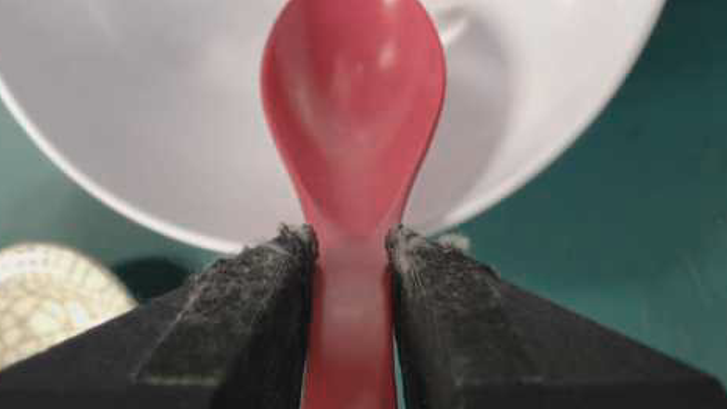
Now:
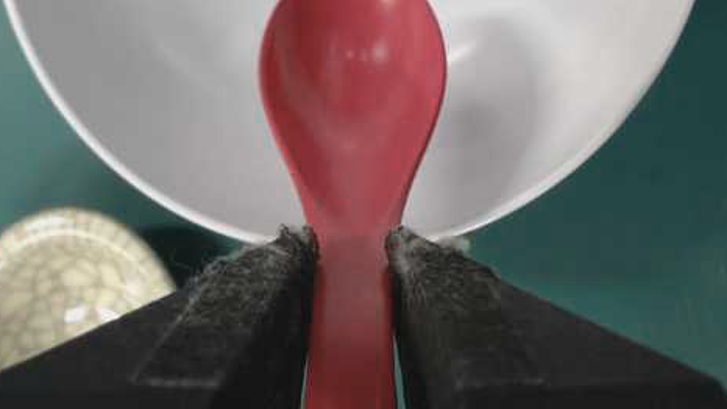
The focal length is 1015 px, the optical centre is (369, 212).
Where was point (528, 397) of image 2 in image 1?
on the gripper
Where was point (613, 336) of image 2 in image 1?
on the gripper
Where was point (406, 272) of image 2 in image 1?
on the gripper
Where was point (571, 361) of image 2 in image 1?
on the gripper
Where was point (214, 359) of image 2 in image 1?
on the gripper
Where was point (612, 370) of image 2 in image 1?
on the gripper
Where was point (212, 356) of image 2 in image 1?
on the gripper
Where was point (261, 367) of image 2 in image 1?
on the gripper
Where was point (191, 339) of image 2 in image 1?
on the gripper
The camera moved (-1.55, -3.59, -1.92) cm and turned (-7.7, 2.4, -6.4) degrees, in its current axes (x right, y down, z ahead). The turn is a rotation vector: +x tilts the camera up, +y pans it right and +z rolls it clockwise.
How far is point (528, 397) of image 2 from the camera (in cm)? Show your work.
Match in image 1: it moves with the camera, so can't triangulate
Depth ≈ 8.2 cm
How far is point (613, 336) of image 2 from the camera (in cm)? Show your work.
Match in image 1: it moves with the camera, so can't triangulate
Depth ≈ 9.8 cm
